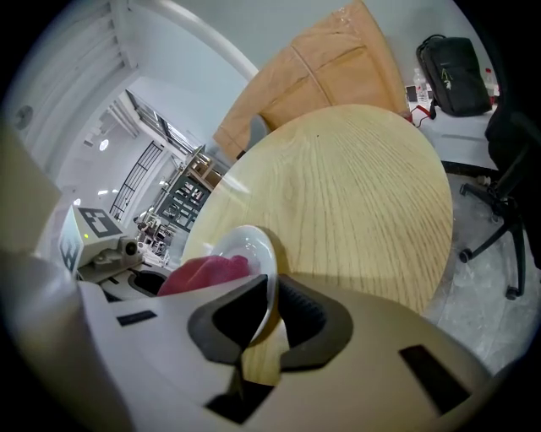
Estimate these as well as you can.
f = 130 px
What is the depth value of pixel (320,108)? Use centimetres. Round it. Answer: about 61 cm
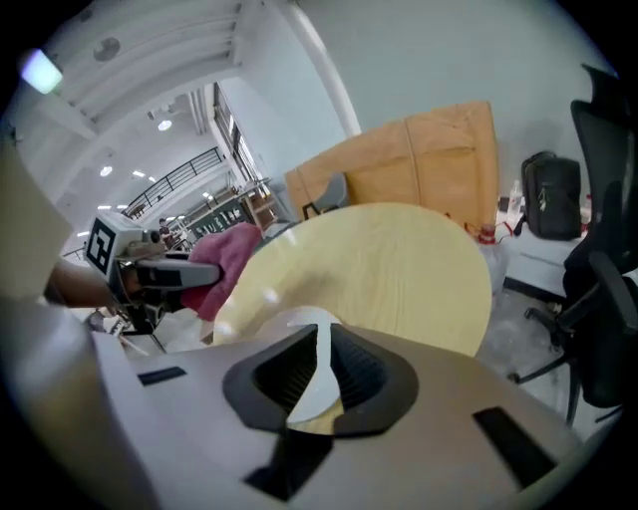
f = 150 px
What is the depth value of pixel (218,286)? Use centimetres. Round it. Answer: about 17 cm
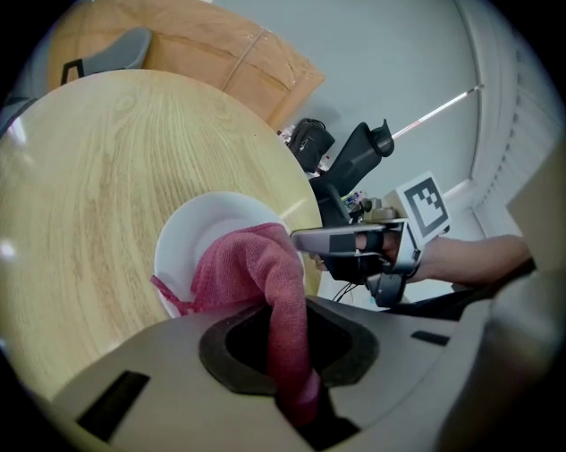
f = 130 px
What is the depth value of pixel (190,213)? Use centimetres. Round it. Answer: about 11 cm
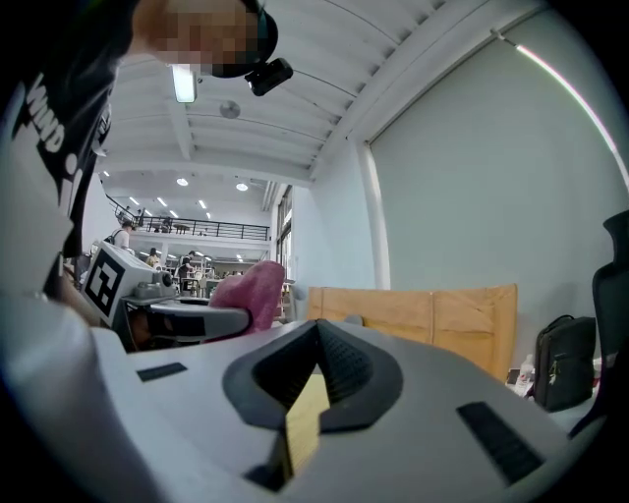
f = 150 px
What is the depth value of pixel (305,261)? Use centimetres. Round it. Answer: about 247 cm
